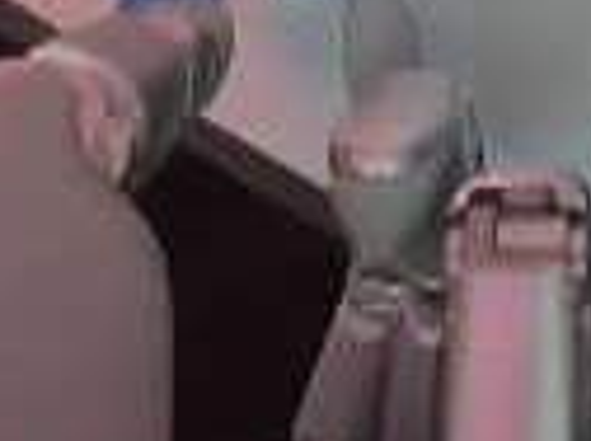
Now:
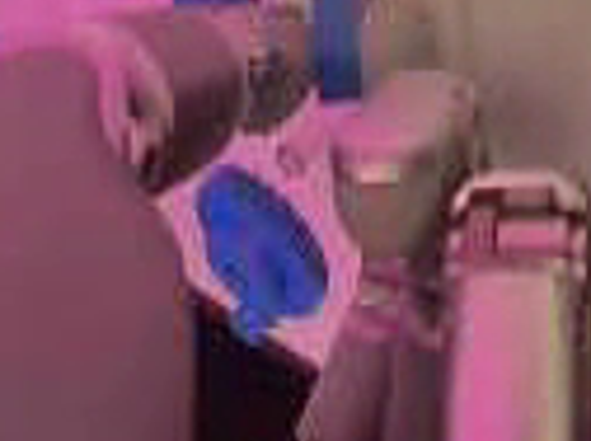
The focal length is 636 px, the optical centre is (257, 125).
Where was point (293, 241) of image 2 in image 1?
out of view
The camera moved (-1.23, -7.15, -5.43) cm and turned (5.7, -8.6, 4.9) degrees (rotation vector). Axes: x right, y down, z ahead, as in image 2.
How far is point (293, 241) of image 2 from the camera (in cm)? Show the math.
Same point in image 1: out of view, so can't triangulate
Estimated depth ≈ 22.0 cm
